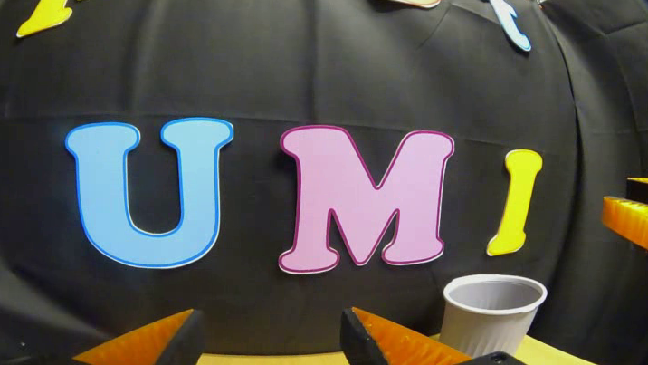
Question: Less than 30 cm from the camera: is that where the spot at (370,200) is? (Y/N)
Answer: N

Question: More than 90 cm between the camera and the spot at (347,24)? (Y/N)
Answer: N

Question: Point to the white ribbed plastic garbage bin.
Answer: (491,312)

